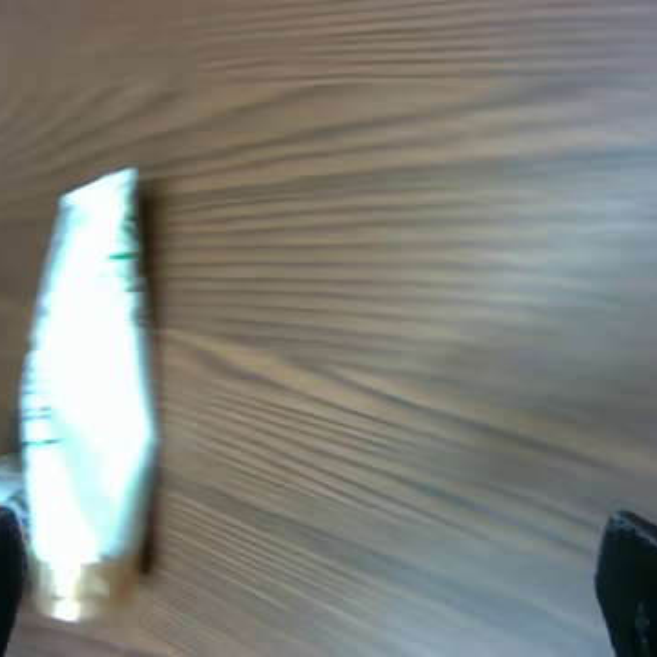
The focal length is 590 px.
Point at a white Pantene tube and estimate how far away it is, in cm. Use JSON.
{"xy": [88, 437], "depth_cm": 28.1}
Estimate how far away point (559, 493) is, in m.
0.213
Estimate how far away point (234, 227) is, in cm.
27.9
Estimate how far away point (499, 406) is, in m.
0.223
